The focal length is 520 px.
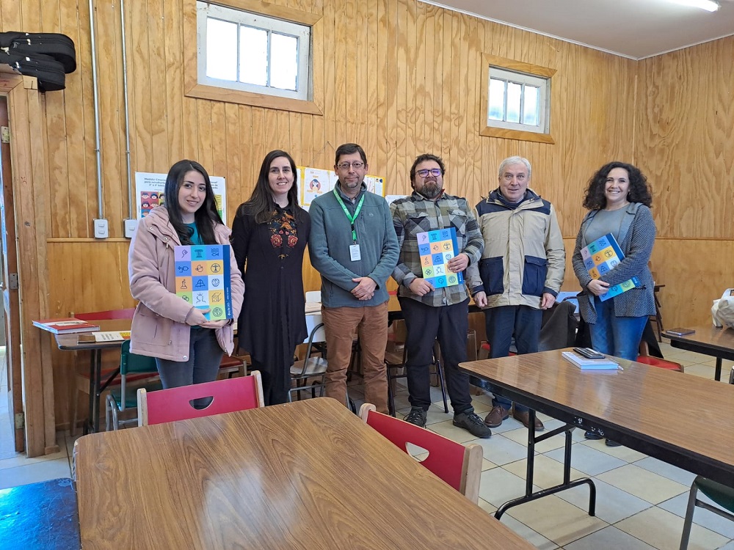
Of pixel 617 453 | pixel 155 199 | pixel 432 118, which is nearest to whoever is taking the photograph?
pixel 617 453

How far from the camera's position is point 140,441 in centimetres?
133

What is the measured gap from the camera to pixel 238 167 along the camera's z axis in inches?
153

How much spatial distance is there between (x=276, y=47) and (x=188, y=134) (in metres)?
1.06

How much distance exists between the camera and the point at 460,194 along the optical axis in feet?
16.4

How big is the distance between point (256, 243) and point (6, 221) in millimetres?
1556

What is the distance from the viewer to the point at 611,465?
9.30 feet

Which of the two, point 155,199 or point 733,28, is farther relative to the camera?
point 733,28

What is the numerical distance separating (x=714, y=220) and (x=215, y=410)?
596 centimetres

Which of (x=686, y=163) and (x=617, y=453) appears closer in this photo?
(x=617, y=453)

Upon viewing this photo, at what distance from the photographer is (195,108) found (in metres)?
3.70

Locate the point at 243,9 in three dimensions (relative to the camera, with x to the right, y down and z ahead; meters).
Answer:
(-0.91, -1.96, 3.87)

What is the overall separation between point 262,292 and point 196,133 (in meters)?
1.72

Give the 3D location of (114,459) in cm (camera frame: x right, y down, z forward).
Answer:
(-59, 43, 123)

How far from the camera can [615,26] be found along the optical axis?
5320 millimetres

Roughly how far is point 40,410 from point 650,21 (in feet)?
20.2

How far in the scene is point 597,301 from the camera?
315 cm

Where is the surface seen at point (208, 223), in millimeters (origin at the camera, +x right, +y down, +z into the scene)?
(-705, -231, 2338)

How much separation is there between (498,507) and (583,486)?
534 millimetres

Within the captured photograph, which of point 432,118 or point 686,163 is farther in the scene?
point 686,163

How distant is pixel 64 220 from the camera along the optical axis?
3309mm

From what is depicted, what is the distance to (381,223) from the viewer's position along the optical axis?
2.99 meters

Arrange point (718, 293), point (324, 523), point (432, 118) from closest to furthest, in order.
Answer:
point (324, 523)
point (432, 118)
point (718, 293)
